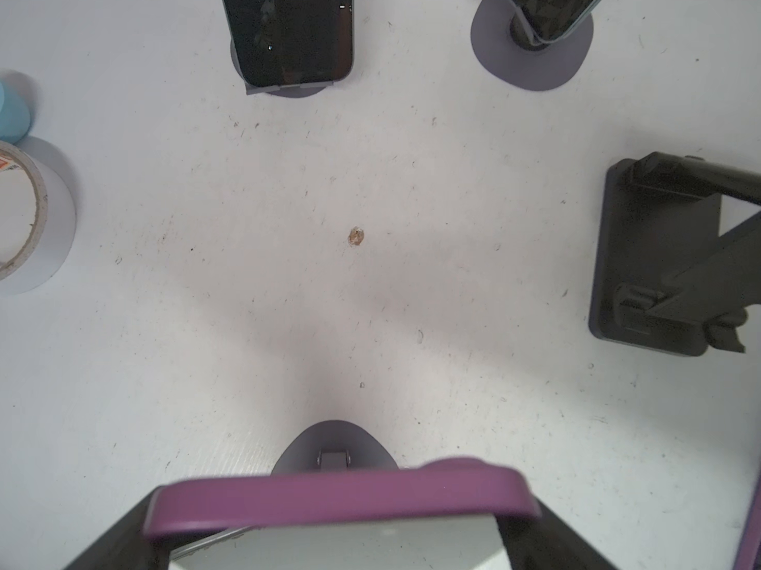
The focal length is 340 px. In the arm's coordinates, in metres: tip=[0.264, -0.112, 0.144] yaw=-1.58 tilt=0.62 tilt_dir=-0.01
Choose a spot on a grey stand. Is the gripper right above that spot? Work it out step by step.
Grey stand: at (537, 70)
Spot straight below the gripper: (329, 425)
Gap right in the picture ~ 0.149 m
Gap up in the picture ~ 0.233 m
Picture right, in the arm's axes = (cos(yaw), sin(yaw)) = (cos(-1.58), sin(-1.58)) = (-0.009, -1.000)
Picture up, in the arm's axes = (-sin(yaw), cos(yaw)) = (1.000, -0.009)
Move = gap right * picture right + gap up * picture up = 0.149 * (-0.009, -1.000) + 0.233 * (1.000, -0.009) = (0.232, -0.151) m
Goal = tip + move = (0.264, -0.112) + (0.232, -0.151) = (0.496, -0.263) m
Distance to move = sqrt(0.232**2 + (-0.151)**2) = 0.277 m
Lined up (within 0.02 m)? 0.277 >= 0.02, so no
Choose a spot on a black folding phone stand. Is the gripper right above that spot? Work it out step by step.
Black folding phone stand: at (678, 276)
Spot straight below the gripper: (329, 425)
Gap right in the picture ~ 0.180 m
Gap up in the picture ~ 0.079 m
Picture right, in the arm's axes = (cos(yaw), sin(yaw)) = (cos(-1.58), sin(-1.58)) = (-0.009, -1.000)
Picture up, in the arm's axes = (-sin(yaw), cos(yaw)) = (1.000, -0.009)
Move = gap right * picture right + gap up * picture up = 0.180 * (-0.009, -1.000) + 0.079 * (1.000, -0.009) = (0.077, -0.181) m
Goal = tip + move = (0.264, -0.112) + (0.077, -0.181) = (0.341, -0.293) m
Distance to move = sqrt(0.077**2 + (-0.181)**2) = 0.197 m
Lined up (within 0.02 m)? 0.197 >= 0.02, so no
